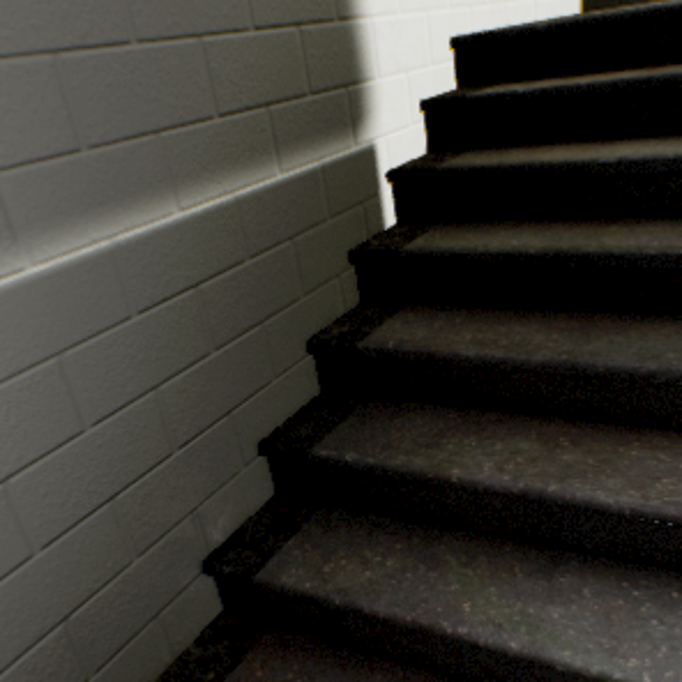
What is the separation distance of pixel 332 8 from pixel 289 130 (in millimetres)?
411

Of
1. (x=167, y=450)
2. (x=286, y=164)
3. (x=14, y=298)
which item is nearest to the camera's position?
(x=14, y=298)

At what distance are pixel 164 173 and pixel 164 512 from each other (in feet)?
2.47

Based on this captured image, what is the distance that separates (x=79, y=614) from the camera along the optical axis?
4.90ft

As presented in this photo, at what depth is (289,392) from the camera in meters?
2.10

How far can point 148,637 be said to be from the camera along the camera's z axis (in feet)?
5.45

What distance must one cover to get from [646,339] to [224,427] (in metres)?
1.07

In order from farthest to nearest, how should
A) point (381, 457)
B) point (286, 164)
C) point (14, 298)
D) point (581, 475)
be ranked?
point (286, 164) > point (381, 457) > point (581, 475) > point (14, 298)

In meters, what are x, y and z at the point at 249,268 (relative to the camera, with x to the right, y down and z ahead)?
(-0.23, -0.17, 1.93)

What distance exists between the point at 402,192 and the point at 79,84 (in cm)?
125

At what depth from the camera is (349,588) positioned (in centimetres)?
162

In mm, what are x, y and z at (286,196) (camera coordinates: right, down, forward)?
(-139, -368, 2051)

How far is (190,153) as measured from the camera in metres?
1.74

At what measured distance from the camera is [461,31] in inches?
116

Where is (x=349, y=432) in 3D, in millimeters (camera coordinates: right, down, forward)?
(25, 255, 1961)

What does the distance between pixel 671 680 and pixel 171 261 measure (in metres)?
1.33

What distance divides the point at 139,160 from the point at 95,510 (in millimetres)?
732

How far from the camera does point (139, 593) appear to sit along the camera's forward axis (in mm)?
1634

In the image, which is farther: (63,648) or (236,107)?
(236,107)

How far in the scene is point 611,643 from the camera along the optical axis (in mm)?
1339

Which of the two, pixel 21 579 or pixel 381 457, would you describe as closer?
pixel 21 579

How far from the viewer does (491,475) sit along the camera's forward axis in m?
1.65

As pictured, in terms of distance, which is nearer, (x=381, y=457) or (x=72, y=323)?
(x=72, y=323)
